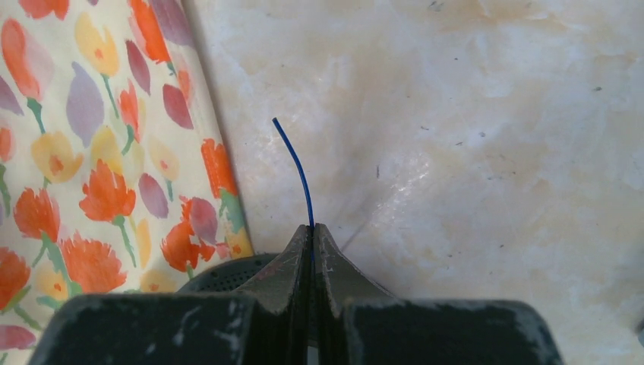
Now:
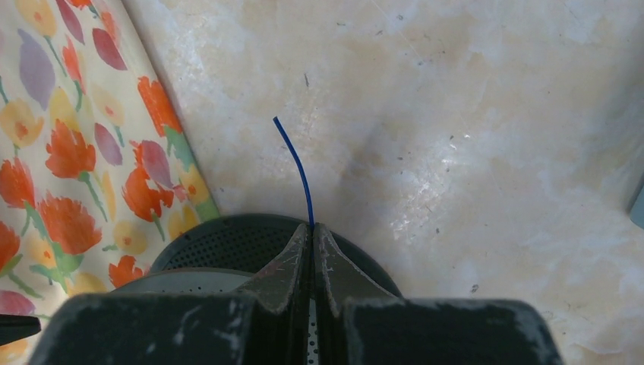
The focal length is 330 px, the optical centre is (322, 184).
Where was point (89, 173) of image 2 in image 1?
[125, 218]
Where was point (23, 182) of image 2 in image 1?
[47, 215]
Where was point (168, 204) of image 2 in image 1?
[206, 258]
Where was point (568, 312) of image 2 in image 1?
out of view
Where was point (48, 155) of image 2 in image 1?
[84, 196]
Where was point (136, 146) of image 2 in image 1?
[185, 201]
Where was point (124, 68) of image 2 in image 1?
[191, 127]
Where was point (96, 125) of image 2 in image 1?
[144, 175]
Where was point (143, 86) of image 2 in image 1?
[207, 148]
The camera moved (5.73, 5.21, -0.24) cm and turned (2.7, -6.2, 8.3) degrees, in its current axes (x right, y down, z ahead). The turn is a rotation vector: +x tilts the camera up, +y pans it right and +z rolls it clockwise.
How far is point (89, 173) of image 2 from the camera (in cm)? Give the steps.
Same point in image 1: (125, 218)
Lens distortion: small
With the camera's turn undone = (125, 218) rotated by (-2.7, 6.2, -8.3) degrees = (177, 256)
Parallax in x = 177 - 89 = 88 px
Pixels from centre = 177 - 322 = -145 px
Depth = (focal length * move right - pixels from centre * move ahead) / parallax = (330 * 5.73 - (-145) * (-0.24)) / 88 = (1890.9 - 34.8) / 88 = 1856.1 / 88 = 21.1 cm
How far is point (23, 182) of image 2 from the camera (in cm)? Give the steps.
Same point in image 1: (47, 215)
Lens distortion: small
With the camera's turn undone = (47, 215) rotated by (-2.7, 6.2, -8.3) degrees = (108, 262)
Parallax in x = 108 - 23 = 85 px
Pixels from centre = 108 - 322 = -214 px
Depth = (focal length * move right - pixels from centre * move ahead) / parallax = (330 * 5.73 - (-214) * (-0.24)) / 85 = (1890.9 - 51.36) / 85 = 1839.54 / 85 = 21.6 cm
